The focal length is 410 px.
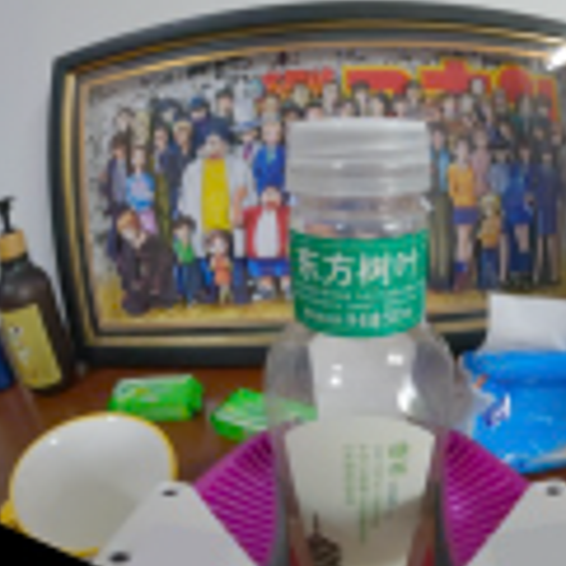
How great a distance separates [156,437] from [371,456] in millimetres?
133

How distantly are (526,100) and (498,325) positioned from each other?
0.26 metres

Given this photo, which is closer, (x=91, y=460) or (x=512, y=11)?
(x=91, y=460)

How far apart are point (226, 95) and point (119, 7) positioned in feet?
0.68

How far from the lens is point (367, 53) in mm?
335

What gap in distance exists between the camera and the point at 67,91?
356mm

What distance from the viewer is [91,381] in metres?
0.40

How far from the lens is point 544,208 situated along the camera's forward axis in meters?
0.34

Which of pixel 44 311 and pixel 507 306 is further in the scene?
pixel 44 311

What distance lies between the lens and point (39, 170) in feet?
1.48

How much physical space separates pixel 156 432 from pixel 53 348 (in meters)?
0.25

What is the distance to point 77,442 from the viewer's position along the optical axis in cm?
19.4

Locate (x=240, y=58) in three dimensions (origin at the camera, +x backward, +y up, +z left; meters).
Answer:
(-0.350, 0.212, 0.049)

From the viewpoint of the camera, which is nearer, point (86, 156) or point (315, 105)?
point (315, 105)

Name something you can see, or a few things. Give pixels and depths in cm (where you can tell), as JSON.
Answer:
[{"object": "white bowl", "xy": [86, 479], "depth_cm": 18.6}, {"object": "clear plastic water bottle", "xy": [362, 334]}]

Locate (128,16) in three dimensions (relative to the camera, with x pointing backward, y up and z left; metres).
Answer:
(-0.371, 0.299, 0.197)

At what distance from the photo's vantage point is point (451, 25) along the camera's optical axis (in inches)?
11.78

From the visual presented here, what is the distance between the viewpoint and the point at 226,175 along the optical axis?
0.37 metres
